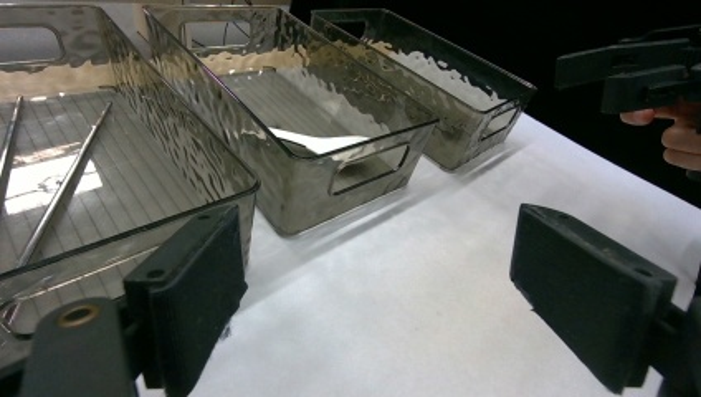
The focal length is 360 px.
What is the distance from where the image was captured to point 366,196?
309 millimetres

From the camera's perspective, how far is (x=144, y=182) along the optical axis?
0.28m

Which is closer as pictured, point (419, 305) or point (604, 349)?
point (604, 349)

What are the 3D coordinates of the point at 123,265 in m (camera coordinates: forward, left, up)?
(0.165, 0.105, -0.031)

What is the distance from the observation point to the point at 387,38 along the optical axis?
0.56m

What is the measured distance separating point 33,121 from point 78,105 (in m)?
0.04

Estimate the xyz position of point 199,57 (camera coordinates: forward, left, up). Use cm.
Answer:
(40.3, 17.1, 16.0)

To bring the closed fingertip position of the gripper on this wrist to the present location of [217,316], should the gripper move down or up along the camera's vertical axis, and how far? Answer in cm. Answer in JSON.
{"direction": "down", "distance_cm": 1.9}

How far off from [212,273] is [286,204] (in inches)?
6.79

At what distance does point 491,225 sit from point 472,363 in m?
0.15

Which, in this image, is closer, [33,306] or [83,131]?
[33,306]

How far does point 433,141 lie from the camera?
39.2 centimetres

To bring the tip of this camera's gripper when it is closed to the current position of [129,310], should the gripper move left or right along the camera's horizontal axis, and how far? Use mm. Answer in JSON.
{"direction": "left", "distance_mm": 48}

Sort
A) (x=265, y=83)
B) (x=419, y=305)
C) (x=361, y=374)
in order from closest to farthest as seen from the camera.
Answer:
(x=361, y=374) → (x=419, y=305) → (x=265, y=83)

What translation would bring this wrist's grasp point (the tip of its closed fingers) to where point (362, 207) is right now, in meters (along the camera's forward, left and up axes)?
(0.205, -0.001, 0.000)

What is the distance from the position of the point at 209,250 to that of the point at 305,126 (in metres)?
0.33

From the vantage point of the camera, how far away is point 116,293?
0.568ft

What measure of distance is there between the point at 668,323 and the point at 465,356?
192 mm

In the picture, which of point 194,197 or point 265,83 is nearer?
point 194,197

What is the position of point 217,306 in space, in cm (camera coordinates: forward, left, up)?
(8.0, 3.0, -2.4)

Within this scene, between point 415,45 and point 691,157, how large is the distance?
1.183 feet

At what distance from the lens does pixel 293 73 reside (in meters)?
0.45

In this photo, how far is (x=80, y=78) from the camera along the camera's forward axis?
13.04 inches

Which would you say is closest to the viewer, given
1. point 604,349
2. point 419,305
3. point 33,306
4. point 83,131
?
point 604,349

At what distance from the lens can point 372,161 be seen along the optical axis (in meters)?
0.37

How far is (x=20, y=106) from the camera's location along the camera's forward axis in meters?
0.30

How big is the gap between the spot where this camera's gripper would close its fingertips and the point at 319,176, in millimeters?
133
